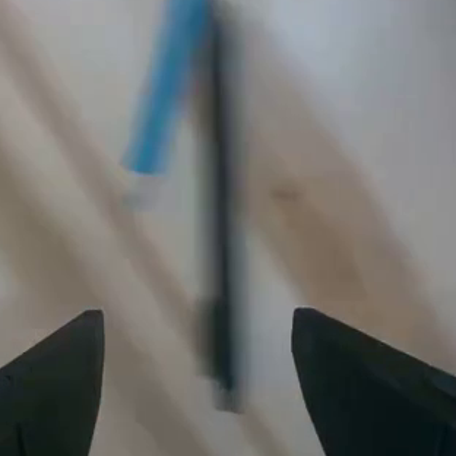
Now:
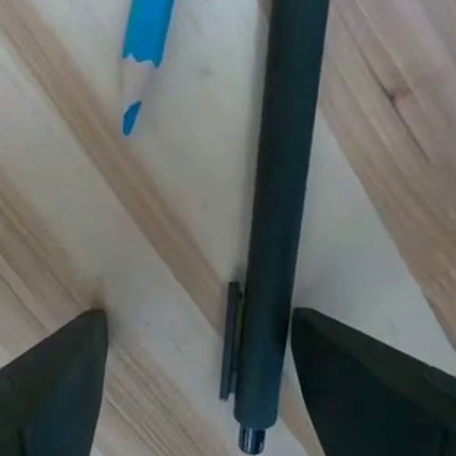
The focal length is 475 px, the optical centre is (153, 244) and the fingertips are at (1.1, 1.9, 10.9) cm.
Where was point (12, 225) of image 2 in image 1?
[66, 258]
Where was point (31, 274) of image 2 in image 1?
[73, 287]
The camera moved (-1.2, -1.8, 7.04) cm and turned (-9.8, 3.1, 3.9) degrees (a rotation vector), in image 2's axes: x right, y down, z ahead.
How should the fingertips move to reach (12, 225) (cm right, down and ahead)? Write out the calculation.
In image 1: (66, 258)
Lens distortion: small
Without the rotation = (66, 258) rotated by (9.8, -3.1, -3.9) degrees = (37, 183)
Disparity in y = 183 - 225 = -42 px
Pixels from centre = 183 - 244 = -61 px
Depth = (focal length · move down - pixels from centre · move ahead) / disparity = (475 · (-1.8) - (-61) · 7.04) / (-42) = (-855 - (-429.44)) / (-42) = -425.56 / (-42) = 10.1 cm
Right of the camera = (x - centre x) · depth / focal length = (12 - 153) · 10.1 / 475 = -3.0 cm
Down from the camera = (y - centre y) · depth / focal length = (225 - 244) · 10.1 / 475 = -0.4 cm
From the fingertips = (right, down, depth) - fingertips = (-3.0, -0.4, 10.1) - (1.1, 1.9, 10.9) = (-4.1, -2.3, -0.8) cm
Between the fingers? no
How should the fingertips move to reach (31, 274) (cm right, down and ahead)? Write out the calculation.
In image 1: (73, 287)
Lens distortion: small
Without the rotation = (73, 287) rotated by (9.8, -3.1, -3.9) degrees = (47, 212)
Disparity in y = 212 - 274 = -62 px
Pixels from centre = 212 - 244 = -32 px
Depth = (focal length · move down - pixels from centre · move ahead) / disparity = (475 · (-1.8) - (-32) · 7.04) / (-62) = (-855 - (-225.28)) / (-62) = -629.72 / (-62) = 10.2 cm
Right of the camera = (x - centre x) · depth / focal length = (31 - 153) · 10.2 / 475 = -2.6 cm
Down from the camera = (y - centre y) · depth / focal length = (274 - 244) · 10.2 / 475 = 0.6 cm
From the fingertips = (right, down, depth) - fingertips = (-2.6, 0.6, 10.2) - (1.1, 1.9, 10.9) = (-3.7, -1.3, -0.7) cm
Between the fingers? maybe
